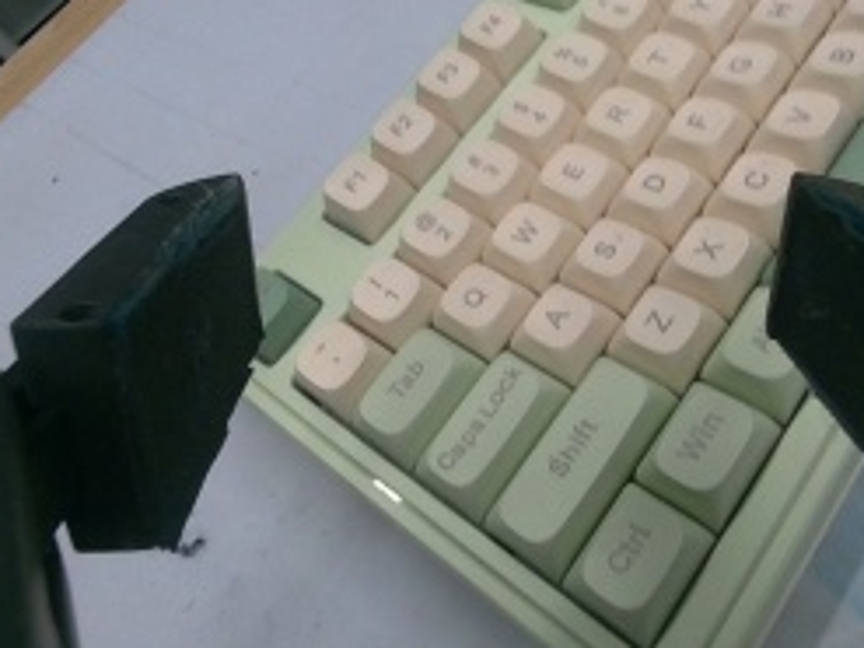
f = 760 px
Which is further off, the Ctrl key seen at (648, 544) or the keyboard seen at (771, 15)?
The keyboard
